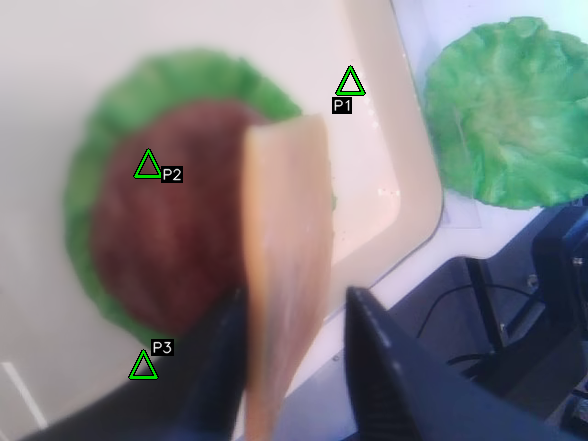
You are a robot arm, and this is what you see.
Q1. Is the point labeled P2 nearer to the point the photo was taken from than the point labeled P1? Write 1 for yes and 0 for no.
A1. 1

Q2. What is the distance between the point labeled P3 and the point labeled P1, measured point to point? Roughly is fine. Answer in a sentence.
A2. From the point labeled P3 to the point labeled P1 it is 18 cm.

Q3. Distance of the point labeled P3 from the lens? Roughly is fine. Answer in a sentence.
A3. From the viewpoint of this photo, the point labeled P3 is 19 cm away.

